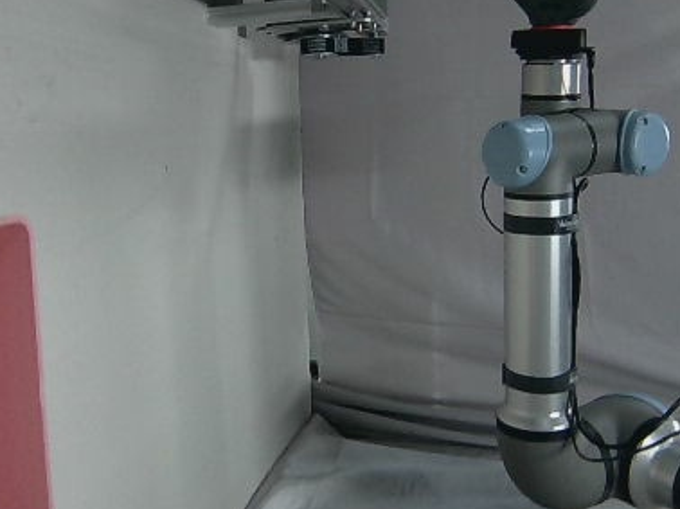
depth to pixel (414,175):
1.41m
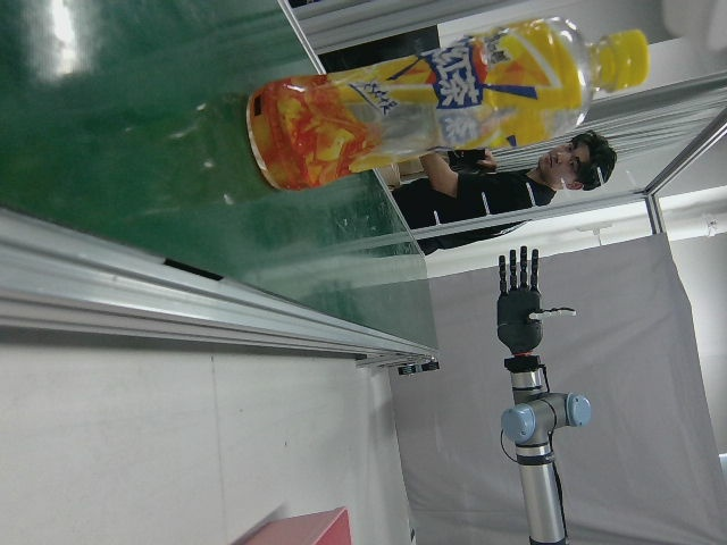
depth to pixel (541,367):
1.27m
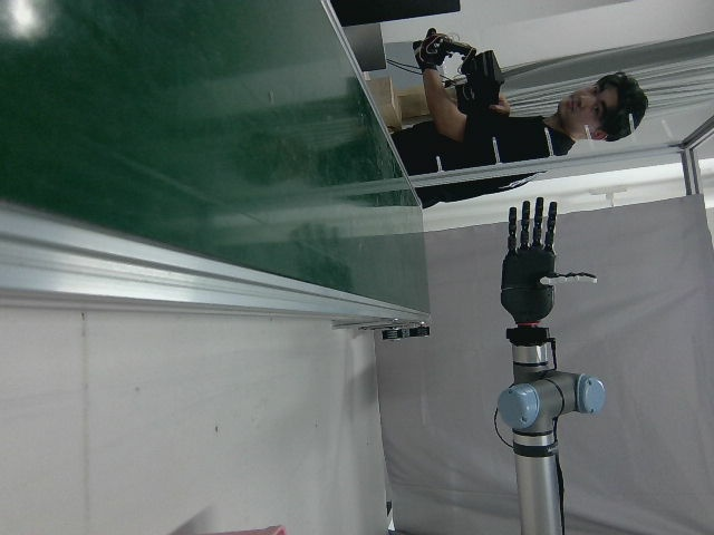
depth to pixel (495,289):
1.47m
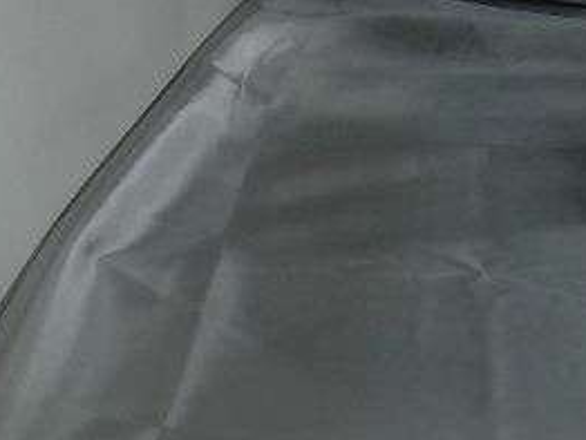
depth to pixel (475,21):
1.05m
